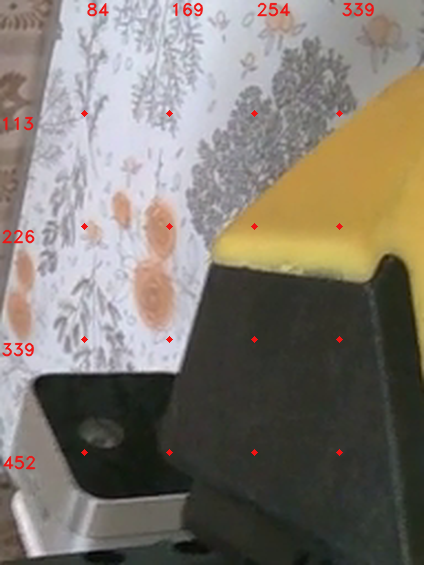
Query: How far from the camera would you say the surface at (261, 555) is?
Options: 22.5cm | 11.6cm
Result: 11.6cm
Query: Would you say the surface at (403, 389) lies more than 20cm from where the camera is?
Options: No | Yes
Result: No
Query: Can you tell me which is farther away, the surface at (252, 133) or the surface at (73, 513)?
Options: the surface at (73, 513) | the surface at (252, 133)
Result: the surface at (252, 133)
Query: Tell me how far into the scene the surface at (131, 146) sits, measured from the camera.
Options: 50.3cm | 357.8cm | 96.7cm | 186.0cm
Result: 50.3cm
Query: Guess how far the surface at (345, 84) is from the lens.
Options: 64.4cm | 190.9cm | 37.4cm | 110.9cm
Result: 37.4cm
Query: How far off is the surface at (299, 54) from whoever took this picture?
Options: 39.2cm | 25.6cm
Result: 39.2cm
